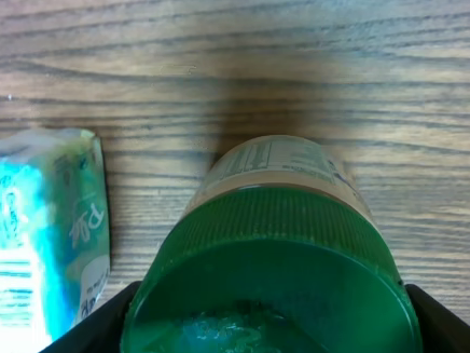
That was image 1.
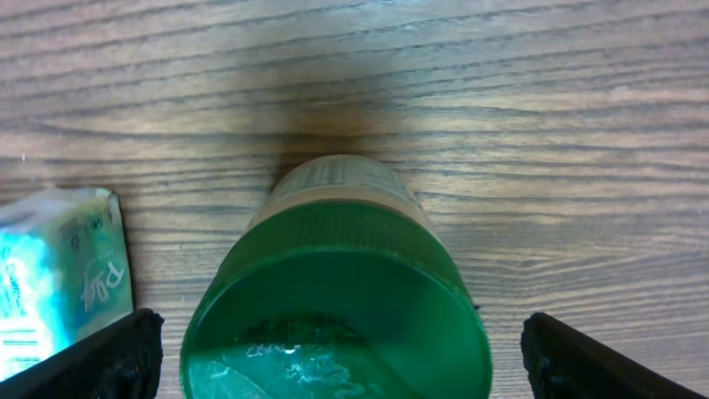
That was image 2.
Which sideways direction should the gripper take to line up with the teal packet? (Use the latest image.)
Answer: Left.
